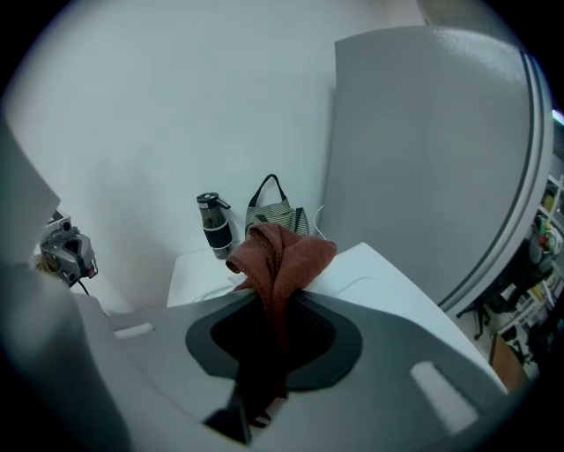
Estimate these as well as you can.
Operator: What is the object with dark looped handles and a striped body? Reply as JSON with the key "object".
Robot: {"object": "bag"}
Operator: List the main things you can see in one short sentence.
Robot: I can see a brown cloth, a bottle, a striped bag, a white table, a grey panel and some shelves.
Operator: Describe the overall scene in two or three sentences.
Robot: A gripper is holding up a piece of fabric in front of a white table set against a pale wall. Other items stand at the back of the table, and a large grey panel rises on the right. Beyond the panel there is a cluttered area with shelves.
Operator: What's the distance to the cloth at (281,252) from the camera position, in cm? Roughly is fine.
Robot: 10 centimeters
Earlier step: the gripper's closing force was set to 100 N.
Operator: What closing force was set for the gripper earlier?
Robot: The closing force was set to 100 N.
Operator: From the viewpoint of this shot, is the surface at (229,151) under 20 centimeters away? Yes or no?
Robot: No
